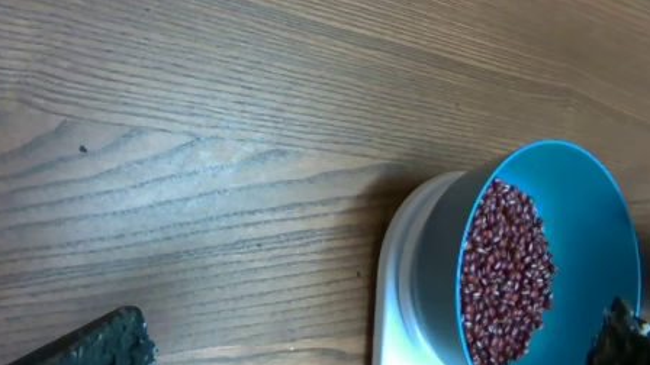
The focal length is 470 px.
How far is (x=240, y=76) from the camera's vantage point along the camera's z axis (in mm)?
294

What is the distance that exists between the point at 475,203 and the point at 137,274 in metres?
0.181

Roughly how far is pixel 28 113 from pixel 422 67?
25.4cm

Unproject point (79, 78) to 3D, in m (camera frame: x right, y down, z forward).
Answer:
(-0.125, -0.054, 0.256)

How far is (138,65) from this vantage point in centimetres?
26.9

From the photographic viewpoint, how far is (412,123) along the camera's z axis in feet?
1.152

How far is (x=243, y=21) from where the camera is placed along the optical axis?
298 millimetres

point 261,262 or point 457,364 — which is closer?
point 457,364

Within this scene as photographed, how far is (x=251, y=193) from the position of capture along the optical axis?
29.2 cm

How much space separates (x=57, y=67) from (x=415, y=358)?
0.268 m

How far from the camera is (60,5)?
0.836ft

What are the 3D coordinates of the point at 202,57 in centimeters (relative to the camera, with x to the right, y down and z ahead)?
(-7.1, -7.4, 28.5)

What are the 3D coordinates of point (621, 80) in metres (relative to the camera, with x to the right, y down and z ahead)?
(0.332, -0.115, 0.488)

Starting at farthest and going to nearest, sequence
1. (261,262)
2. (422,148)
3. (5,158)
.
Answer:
(422,148) > (261,262) > (5,158)

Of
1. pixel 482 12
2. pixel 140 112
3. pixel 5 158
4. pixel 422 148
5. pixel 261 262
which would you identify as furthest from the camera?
pixel 482 12

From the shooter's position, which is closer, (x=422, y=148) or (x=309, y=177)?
(x=309, y=177)

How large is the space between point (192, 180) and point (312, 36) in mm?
124

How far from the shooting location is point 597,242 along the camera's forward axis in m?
0.317

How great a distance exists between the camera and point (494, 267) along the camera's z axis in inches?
11.71

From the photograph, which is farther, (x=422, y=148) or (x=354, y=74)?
(x=422, y=148)

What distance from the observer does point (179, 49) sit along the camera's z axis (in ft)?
0.915

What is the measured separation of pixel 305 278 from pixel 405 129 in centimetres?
13.1

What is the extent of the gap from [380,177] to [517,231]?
10.2 centimetres
